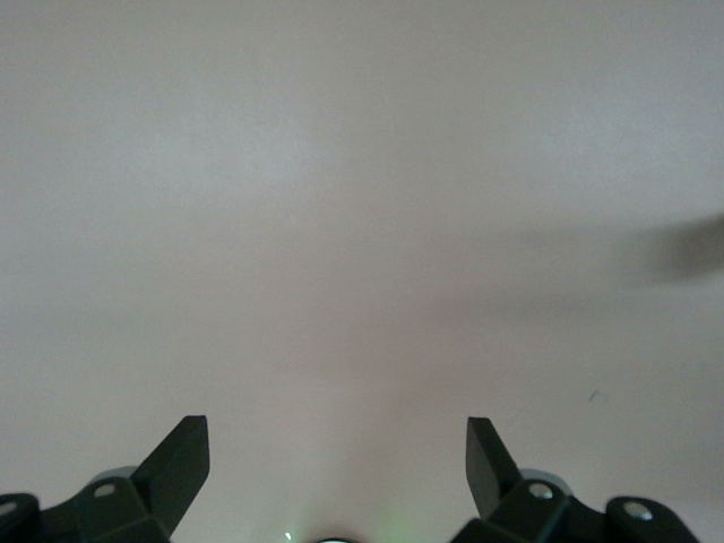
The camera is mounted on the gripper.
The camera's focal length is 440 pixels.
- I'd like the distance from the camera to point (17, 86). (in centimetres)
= 57.9
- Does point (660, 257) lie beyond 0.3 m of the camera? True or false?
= true
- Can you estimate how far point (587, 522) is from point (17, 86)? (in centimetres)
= 76.7
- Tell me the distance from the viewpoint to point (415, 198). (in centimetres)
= 58.6
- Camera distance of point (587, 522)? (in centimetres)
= 10.1
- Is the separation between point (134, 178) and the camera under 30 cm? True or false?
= false
